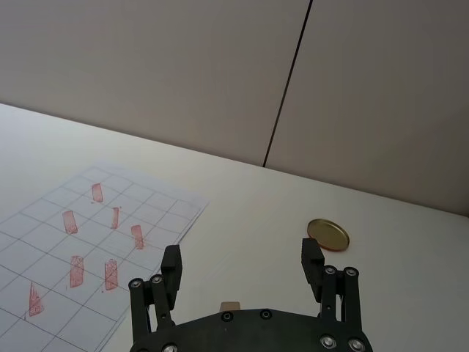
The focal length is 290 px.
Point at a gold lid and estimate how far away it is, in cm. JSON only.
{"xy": [330, 235], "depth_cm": 43.8}
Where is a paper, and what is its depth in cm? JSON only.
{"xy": [100, 231], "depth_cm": 35.7}
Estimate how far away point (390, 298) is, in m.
0.366
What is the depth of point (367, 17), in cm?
41.8
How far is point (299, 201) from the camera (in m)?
0.501
